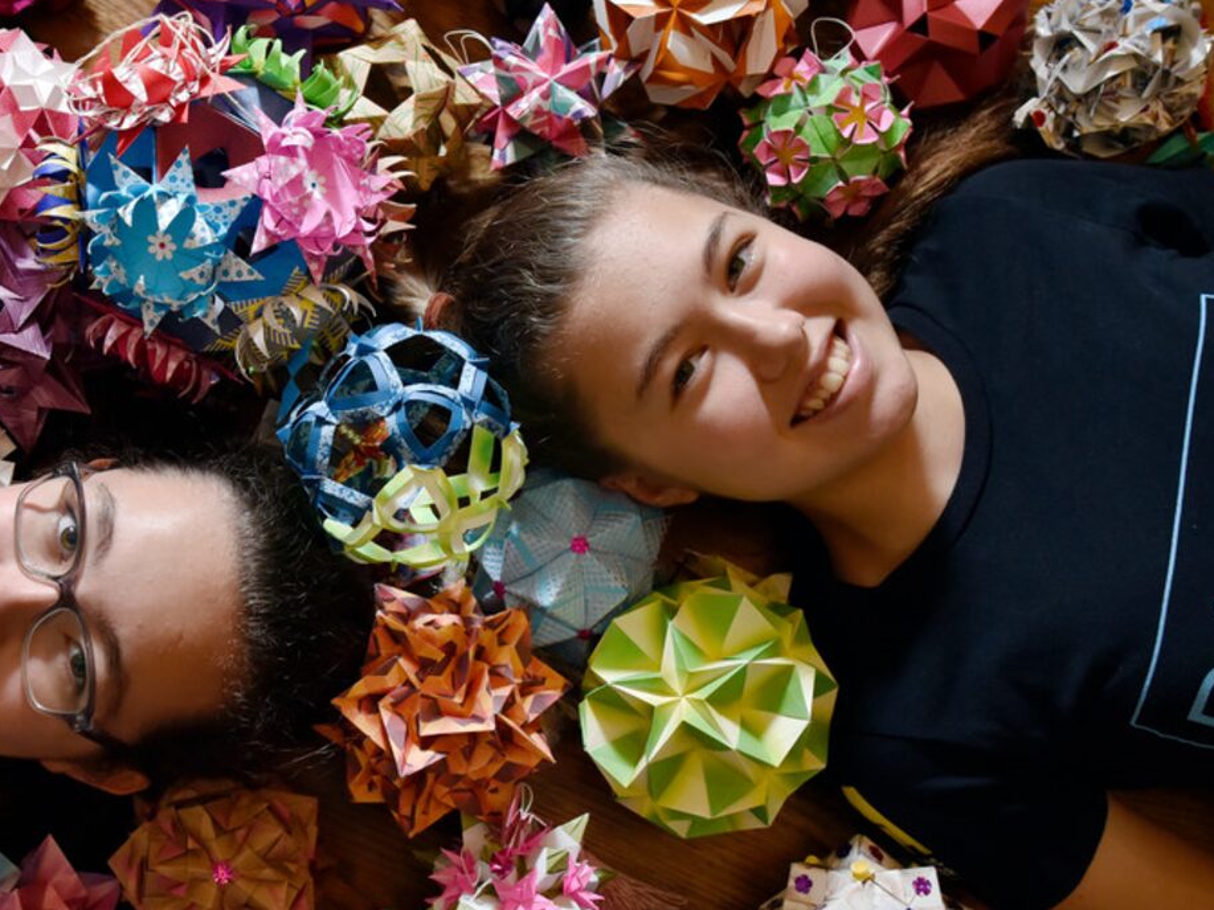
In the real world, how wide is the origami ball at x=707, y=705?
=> Approximately 13 centimetres.
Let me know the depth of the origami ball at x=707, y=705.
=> Approximately 80 centimetres.
